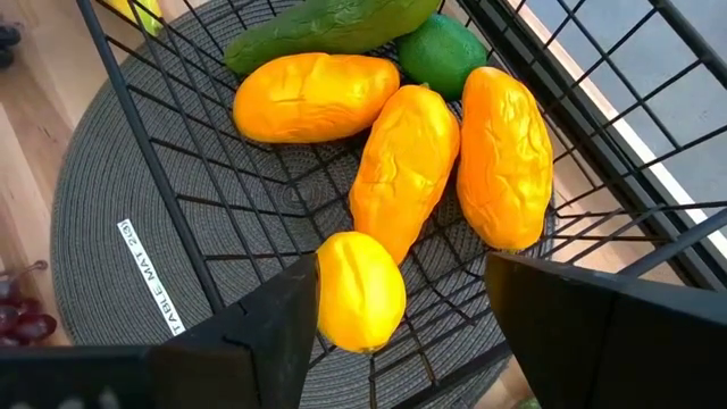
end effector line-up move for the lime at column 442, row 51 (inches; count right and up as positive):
1.4, 2.6
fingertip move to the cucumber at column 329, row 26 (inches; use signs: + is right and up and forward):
-1.5, 3.2, 6.7
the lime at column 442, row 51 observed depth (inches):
9.5
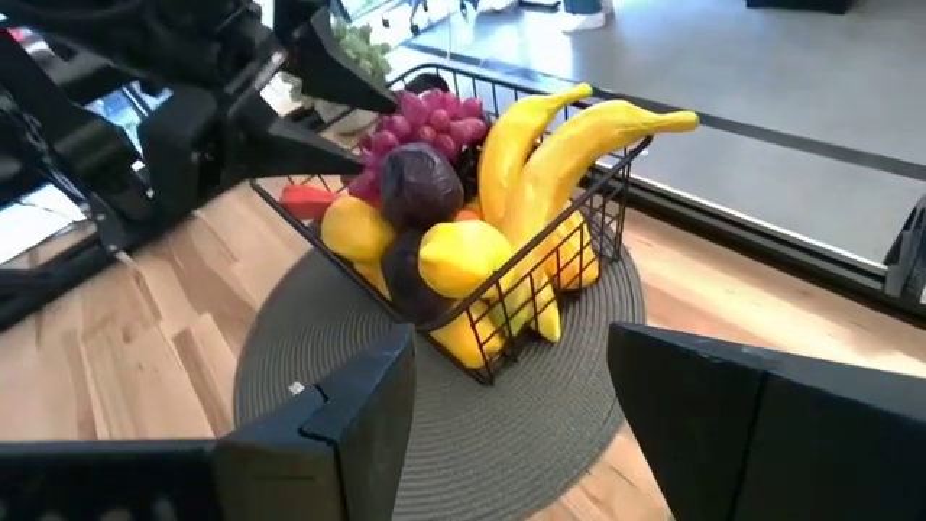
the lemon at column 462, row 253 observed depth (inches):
10.7
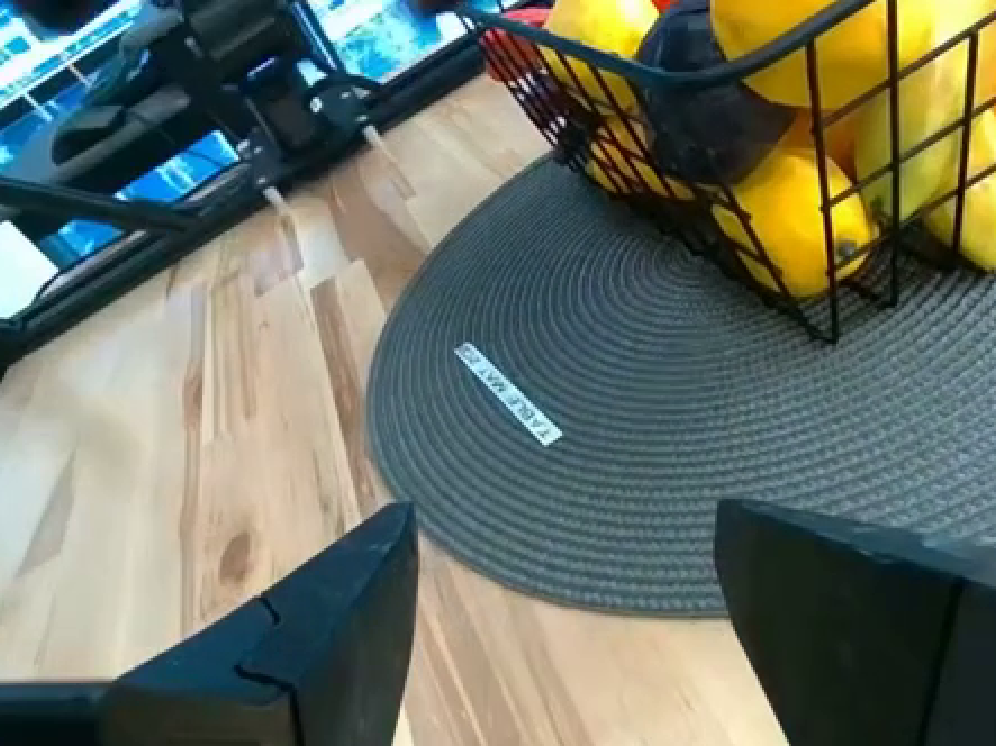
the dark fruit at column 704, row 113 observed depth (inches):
9.4
